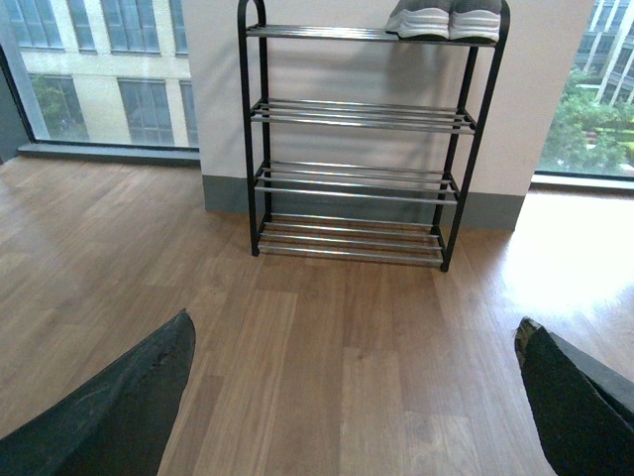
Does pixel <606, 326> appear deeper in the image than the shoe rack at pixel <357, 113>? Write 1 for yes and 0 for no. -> 0
